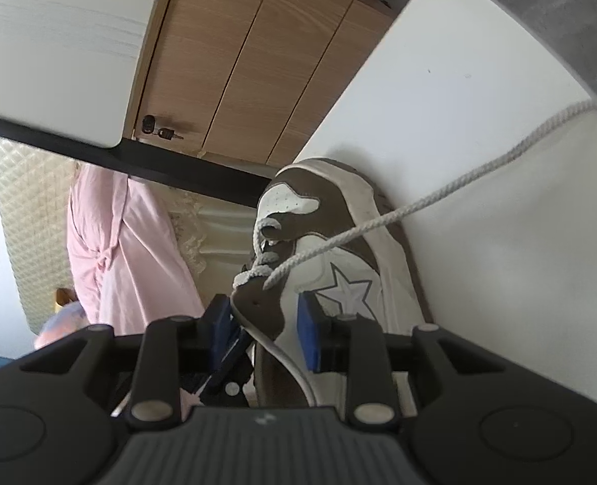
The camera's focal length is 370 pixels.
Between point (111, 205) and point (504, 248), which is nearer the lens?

Pretty sure it's point (504, 248).

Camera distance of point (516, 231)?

0.159 m or so.

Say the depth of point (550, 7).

0.459 m, roughly.

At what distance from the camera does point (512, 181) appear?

Around 0.163 m.

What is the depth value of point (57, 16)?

Around 0.222 m.

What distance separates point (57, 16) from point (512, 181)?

Straight line: 0.346 m.

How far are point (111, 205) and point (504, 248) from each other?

They're about 0.761 m apart.

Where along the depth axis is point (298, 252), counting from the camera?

The depth is 0.186 m.

